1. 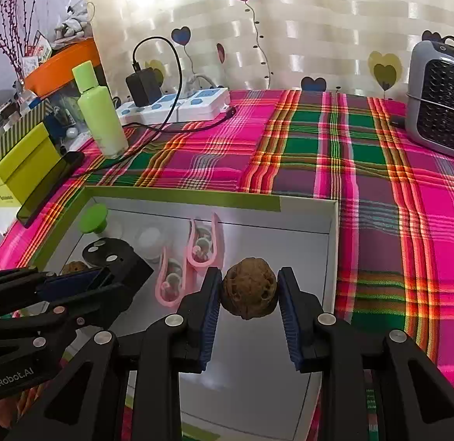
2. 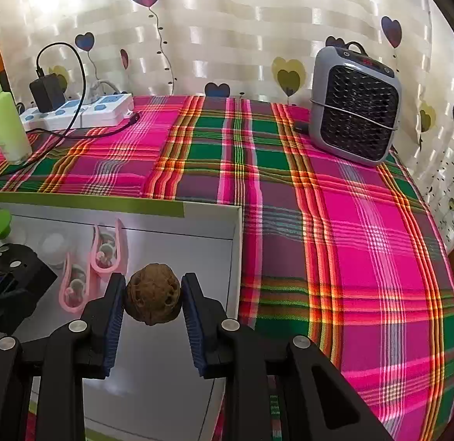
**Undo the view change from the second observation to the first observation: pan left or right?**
Right.

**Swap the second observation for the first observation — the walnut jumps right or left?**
Right.

